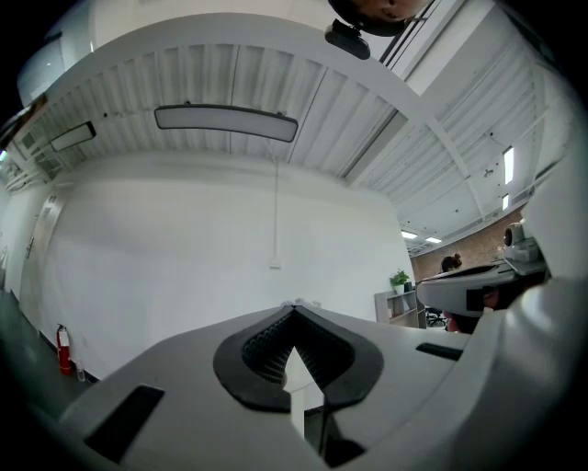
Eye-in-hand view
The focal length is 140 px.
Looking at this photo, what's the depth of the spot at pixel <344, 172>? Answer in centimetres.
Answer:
181.3 centimetres.
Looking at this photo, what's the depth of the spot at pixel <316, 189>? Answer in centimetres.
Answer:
160.8 centimetres.
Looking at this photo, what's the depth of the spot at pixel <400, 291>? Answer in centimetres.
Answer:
129.3 centimetres.
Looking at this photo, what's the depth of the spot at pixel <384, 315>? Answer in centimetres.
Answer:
110.4 centimetres.
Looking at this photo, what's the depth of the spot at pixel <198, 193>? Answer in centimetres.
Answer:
112.0 centimetres.
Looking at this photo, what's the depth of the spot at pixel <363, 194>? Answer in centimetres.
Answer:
192.7 centimetres.
